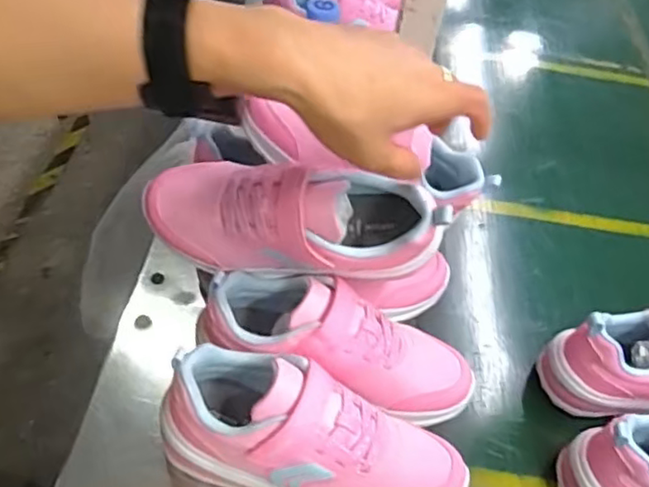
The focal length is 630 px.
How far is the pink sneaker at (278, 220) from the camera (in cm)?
49.2
